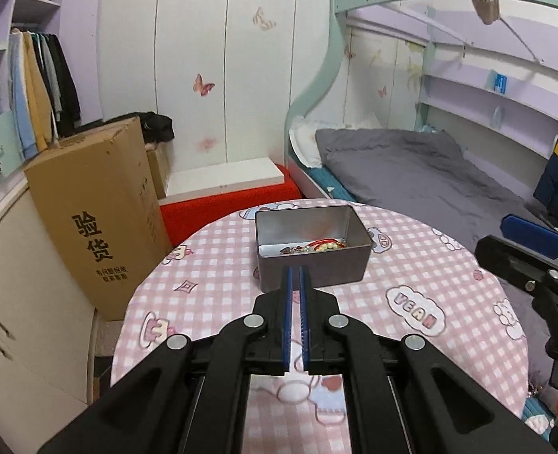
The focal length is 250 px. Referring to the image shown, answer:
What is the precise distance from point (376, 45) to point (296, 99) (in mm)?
715

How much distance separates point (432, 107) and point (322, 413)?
7.069 ft

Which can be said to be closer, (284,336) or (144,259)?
(284,336)

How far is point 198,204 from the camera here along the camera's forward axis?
1176 mm

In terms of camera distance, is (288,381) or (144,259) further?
(144,259)

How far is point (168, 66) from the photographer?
1.024m

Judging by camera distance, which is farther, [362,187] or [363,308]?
[362,187]

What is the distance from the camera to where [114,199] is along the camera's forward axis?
2.223ft

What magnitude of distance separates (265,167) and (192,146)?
45.7cm

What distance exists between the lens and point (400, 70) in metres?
1.384

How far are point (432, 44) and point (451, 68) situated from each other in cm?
29.0

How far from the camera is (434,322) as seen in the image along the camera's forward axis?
25.5 cm

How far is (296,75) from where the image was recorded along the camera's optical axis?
127.0 cm

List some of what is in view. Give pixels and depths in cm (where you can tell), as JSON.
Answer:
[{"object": "grey metal tin", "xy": [314, 262]}, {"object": "tall cardboard box", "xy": [91, 224], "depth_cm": 69.0}, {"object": "pink checked cloth", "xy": [413, 284], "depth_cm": 31.1}]

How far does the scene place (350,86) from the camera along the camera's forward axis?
138.8 cm

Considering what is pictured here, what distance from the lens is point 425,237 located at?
1.289 ft

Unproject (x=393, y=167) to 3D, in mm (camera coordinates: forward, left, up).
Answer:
(1101, -565, 291)

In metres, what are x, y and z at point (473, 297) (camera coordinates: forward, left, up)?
(0.275, -0.288, -0.112)
